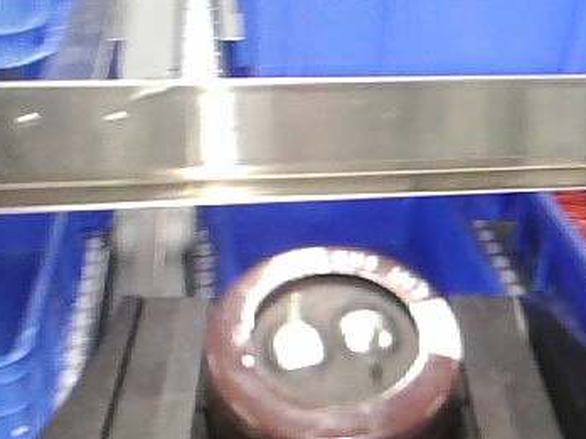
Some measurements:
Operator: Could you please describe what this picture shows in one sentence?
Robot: A round, dark reddish-brown object with a shiny rim and a recessed dark centre sits in the foreground between dark gripper parts, with a metal bar and blue plastic bins behind it.
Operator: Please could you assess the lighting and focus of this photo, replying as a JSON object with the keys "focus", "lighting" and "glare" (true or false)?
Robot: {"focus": "soft and blurry", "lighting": "bright, with strong reflections on shiny surfaces", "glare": true}
Operator: how far between the point seen at (332, 369) and the point seen at (329, 138)
(Unit: meters)
Robot: Approx. 0.473 metres.
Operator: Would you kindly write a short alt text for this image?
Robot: A round, reddish-brown object in front of a metal bar and blue bins.
